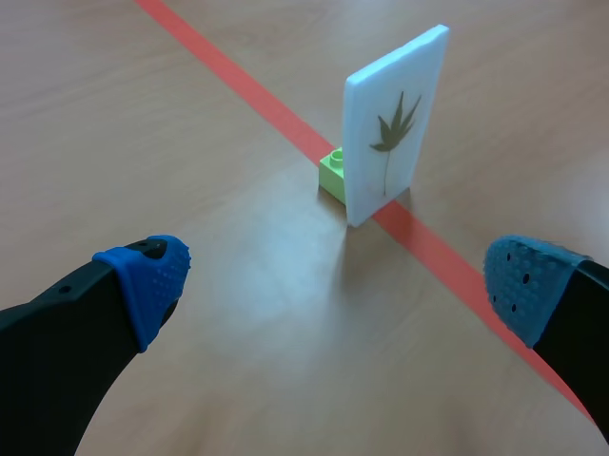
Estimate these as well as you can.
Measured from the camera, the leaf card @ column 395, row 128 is 6.6 inches away.
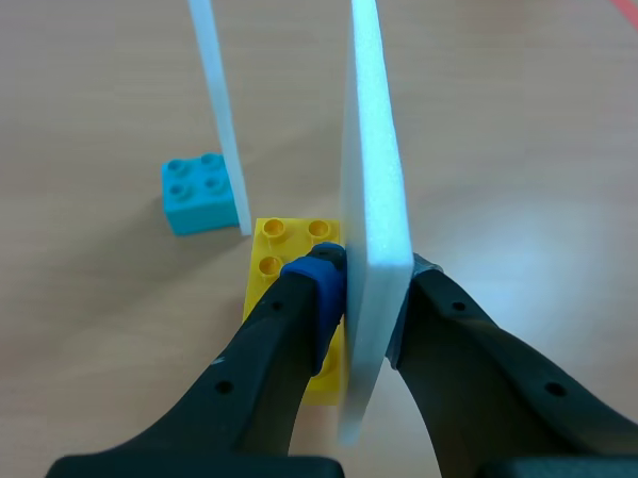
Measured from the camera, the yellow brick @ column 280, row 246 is 6.6 inches away.
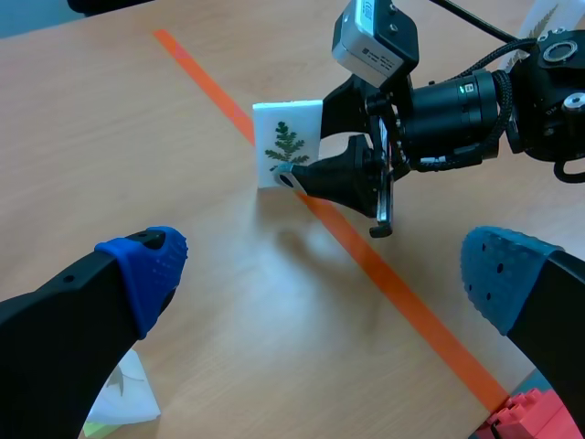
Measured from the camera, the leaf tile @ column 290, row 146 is 11.8 inches away.
